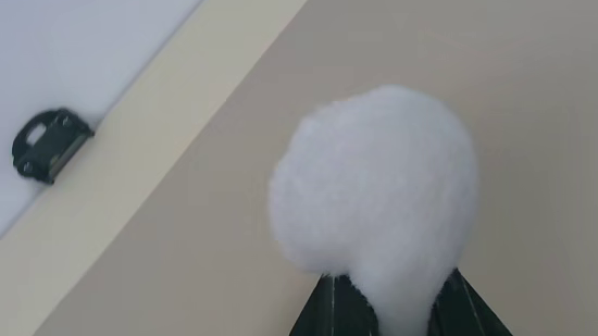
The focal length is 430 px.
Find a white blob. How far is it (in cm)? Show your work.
Position in the image: (373, 195)
Endpoints: (271, 221), (450, 273)
Size in the image = sqrt((450 - 271)**2 + (273 - 221)**2) = 186 px
Actual size ~ 3.2 cm
Depth = focal length * actual size / size in the image = 430 * 3.2 / 186 = 7.4 cm
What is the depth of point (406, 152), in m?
0.069
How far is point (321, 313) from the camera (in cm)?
6.6
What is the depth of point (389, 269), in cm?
6.8
